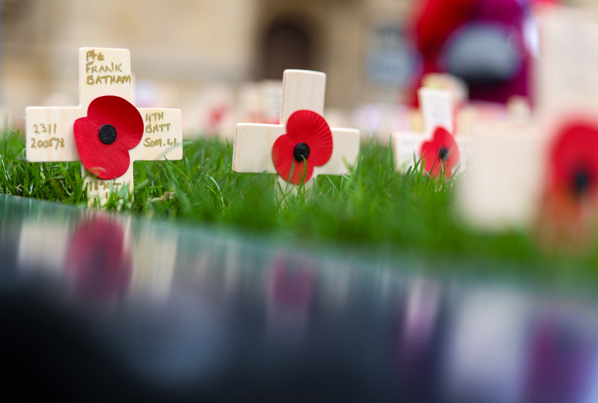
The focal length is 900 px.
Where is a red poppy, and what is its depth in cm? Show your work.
Pixel: (108, 136)
Edge pixels: (98, 176), (118, 96)
Span in pixels = sqrt((118 - 98)^2 + (176 - 96)^2) = 82 px
Actual span: about 4.2 cm
Depth = focal length * actual span / span in pixels = 900 * 4.2 / 82 = 46.1 cm
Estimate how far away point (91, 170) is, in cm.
46.0
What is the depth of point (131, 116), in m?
0.47
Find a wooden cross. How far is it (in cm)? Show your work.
Pixel: (92, 87)
Edge pixels: (25, 122), (180, 121)
Span in pixels = sqrt((180 - 25)^2 + (122 - 121)^2) = 155 px
Actual span: about 8.1 cm
Depth = focal length * actual span / span in pixels = 900 * 8.1 / 155 = 47.0 cm
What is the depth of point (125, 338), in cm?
29.3
